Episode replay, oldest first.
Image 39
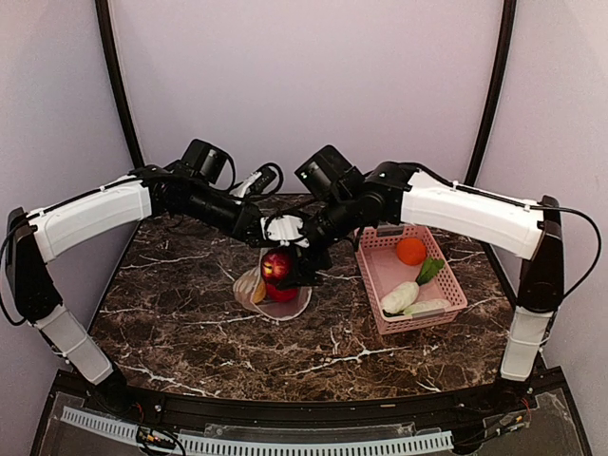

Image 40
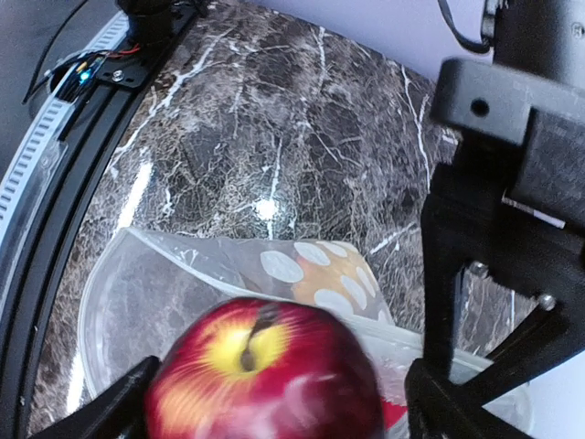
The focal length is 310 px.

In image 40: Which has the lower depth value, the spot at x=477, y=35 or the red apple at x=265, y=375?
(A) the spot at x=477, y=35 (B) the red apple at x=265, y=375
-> B
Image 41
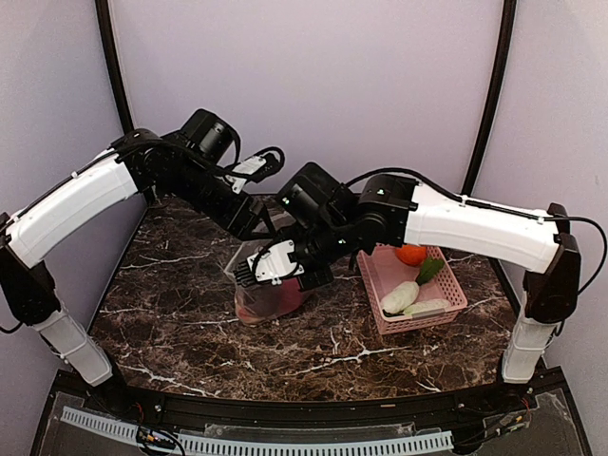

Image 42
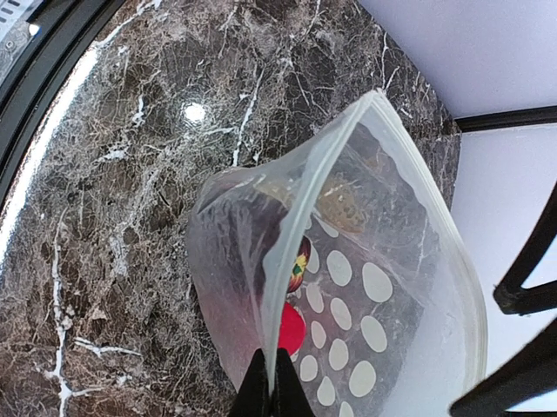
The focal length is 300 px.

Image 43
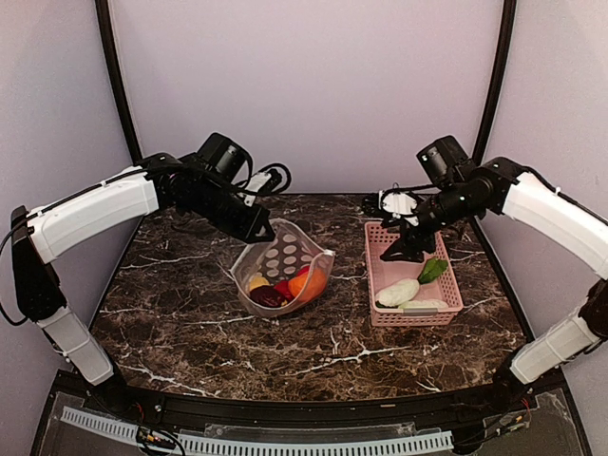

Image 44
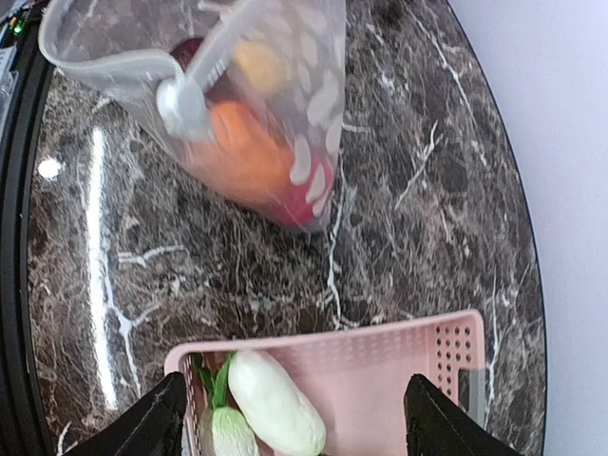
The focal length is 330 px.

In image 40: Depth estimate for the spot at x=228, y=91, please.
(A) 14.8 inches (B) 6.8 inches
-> A
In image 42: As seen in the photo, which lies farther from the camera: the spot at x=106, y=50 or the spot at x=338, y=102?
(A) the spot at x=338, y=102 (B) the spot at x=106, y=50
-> A
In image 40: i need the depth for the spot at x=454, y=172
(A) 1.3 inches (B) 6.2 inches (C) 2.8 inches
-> C
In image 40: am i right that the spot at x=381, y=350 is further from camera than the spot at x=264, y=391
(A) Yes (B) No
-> A
